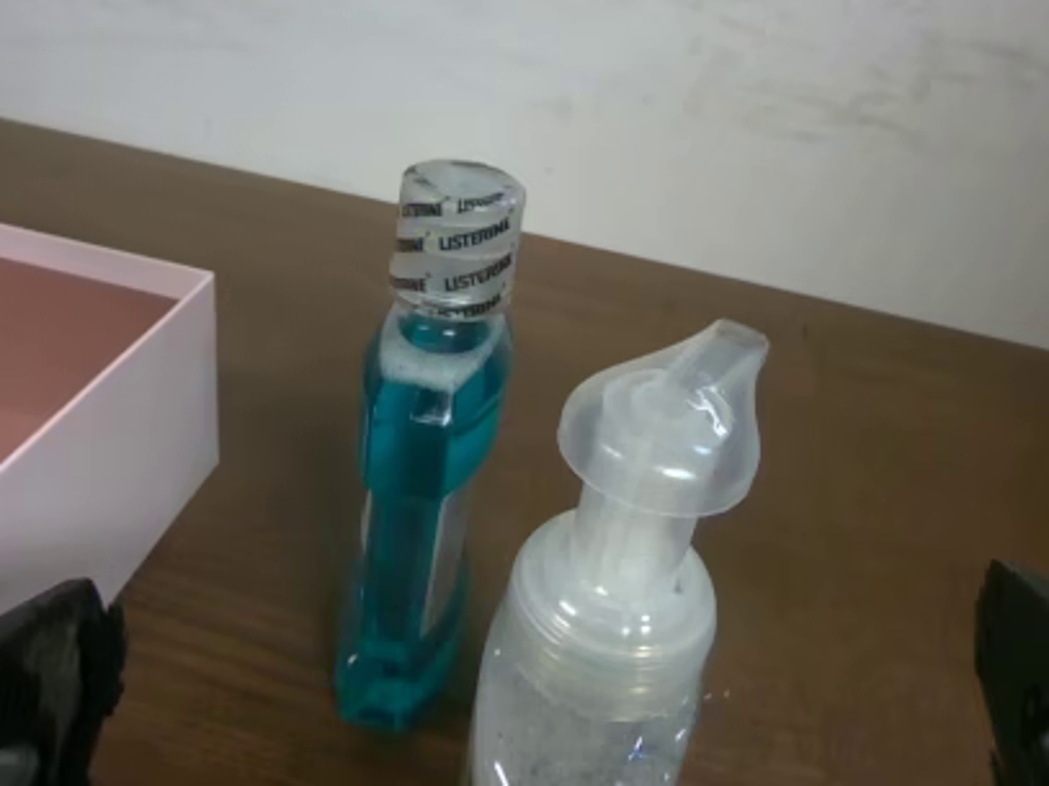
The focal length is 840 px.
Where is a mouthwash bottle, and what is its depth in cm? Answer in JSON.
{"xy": [442, 349], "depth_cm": 20.9}
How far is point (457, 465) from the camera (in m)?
0.212
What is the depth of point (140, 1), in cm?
59.9
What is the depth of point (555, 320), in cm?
51.9
